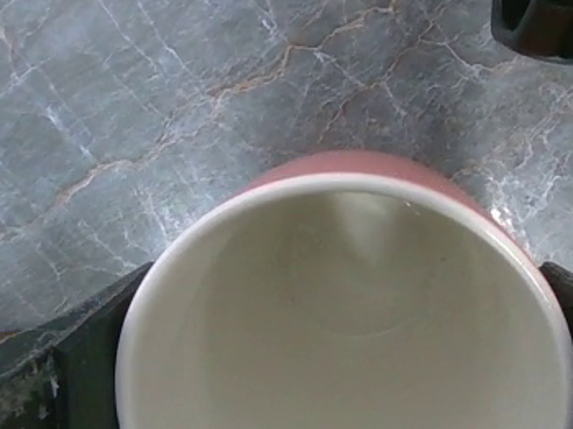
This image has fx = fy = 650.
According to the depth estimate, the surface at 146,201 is 22.0 centimeters from the camera.
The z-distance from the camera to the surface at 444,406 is 14.9 centimeters.
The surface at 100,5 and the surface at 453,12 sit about 11.1 centimeters from each other.
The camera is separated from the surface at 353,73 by 20.3 centimeters.
